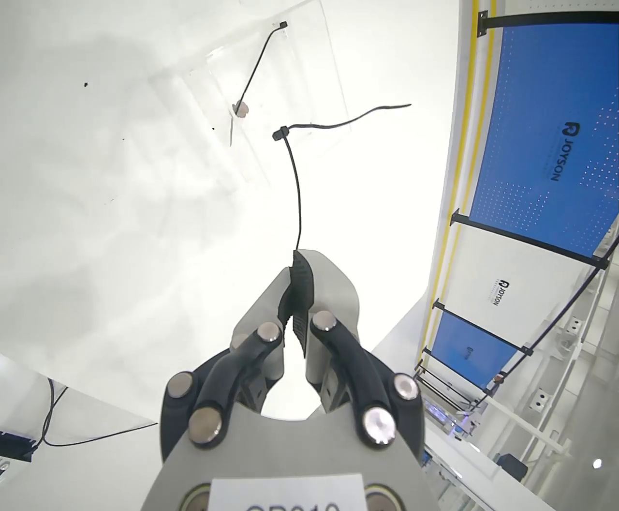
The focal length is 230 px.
Depth-wise, of the spot at pixel column 158, row 225 and the spot at pixel column 270, row 188, the nearer is the spot at pixel column 158, row 225.
Looking through the camera, the spot at pixel column 296, row 173 is about 24.1 centimeters away.
From the viewpoint of this photo, the spot at pixel column 458, row 232 is 236.3 centimeters away.
The distance separating the spot at pixel column 458, row 232 and the spot at pixel column 270, row 188 is roughly 264.6 centimeters.
